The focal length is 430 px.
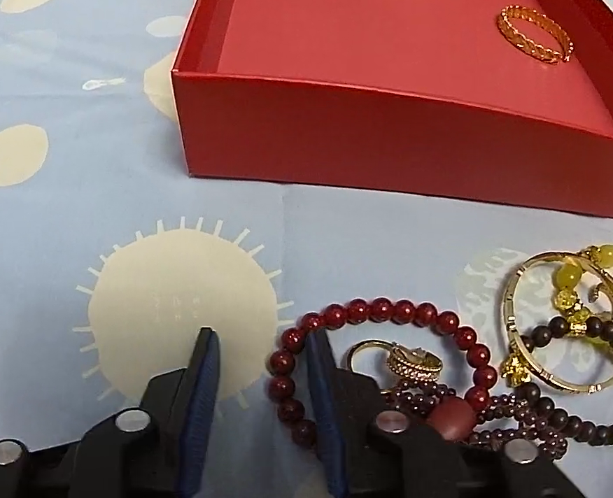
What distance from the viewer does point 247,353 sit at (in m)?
0.13

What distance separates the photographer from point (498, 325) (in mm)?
142

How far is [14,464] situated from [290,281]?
99mm

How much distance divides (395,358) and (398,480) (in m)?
0.06

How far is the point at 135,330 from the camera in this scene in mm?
125

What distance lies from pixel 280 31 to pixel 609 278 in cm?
19.3

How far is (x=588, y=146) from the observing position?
129 millimetres

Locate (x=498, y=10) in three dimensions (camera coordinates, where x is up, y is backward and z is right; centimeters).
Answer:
(16.5, -25.1, 14.2)

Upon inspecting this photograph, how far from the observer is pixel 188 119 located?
0.413ft

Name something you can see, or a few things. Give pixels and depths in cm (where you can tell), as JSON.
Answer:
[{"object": "dark red bead bracelet", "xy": [373, 311]}, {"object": "red box", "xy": [400, 129], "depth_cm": 12.9}, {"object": "gold chain bangle", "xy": [534, 34]}, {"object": "gold ring", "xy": [414, 362]}]

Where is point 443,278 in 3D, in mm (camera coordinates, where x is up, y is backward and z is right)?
(-11, -148, 49)

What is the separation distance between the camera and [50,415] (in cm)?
10.8

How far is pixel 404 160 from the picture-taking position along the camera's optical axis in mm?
143

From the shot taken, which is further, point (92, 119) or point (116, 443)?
point (92, 119)

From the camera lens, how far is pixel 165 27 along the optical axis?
0.648 ft

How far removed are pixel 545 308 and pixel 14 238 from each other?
0.661 feet

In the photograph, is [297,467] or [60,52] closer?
[297,467]
